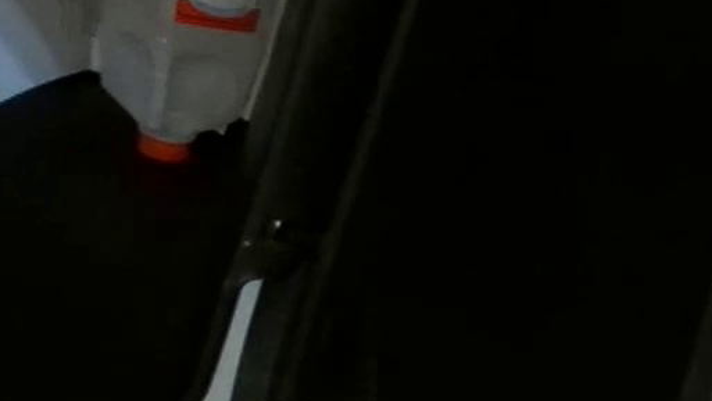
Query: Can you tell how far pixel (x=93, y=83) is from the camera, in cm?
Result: 89.5 cm.
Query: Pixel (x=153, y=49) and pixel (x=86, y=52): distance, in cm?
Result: My estimate is 14.9 cm.
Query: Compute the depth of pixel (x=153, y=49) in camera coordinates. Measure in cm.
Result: 77.4 cm.
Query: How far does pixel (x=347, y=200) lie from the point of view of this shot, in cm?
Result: 47.7 cm, roughly.
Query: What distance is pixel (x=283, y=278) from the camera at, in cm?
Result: 49.7 cm.
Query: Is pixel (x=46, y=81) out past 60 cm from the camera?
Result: yes
